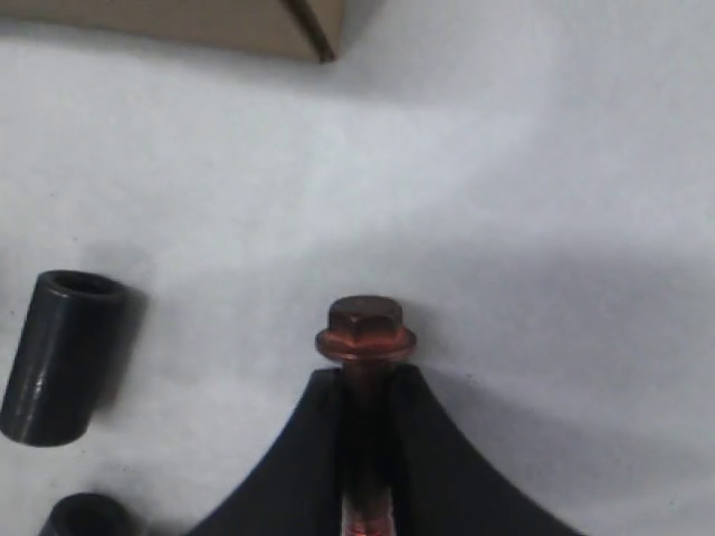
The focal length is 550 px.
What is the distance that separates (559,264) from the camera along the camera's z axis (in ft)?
0.371

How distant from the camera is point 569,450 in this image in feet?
0.382

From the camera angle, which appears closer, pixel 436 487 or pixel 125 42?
pixel 436 487

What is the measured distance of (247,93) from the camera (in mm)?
115

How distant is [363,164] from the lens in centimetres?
11.4

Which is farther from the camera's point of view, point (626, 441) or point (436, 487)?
point (626, 441)

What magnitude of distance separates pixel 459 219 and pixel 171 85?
6.7cm

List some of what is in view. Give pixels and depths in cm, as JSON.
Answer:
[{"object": "sleeve", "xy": [60, 359], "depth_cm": 10.7}]

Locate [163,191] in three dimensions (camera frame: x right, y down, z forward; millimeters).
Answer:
(-43, -11, 118)

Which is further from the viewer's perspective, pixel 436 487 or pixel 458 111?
pixel 458 111

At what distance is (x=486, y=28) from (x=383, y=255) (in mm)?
50

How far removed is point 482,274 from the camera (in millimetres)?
115

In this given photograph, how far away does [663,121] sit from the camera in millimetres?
109

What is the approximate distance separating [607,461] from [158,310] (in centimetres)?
10.1

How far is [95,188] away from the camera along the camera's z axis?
119 millimetres

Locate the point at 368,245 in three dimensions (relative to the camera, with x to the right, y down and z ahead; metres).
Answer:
(0.001, 0.000, 0.116)

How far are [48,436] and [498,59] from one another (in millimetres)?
118

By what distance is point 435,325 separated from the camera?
0.116 m
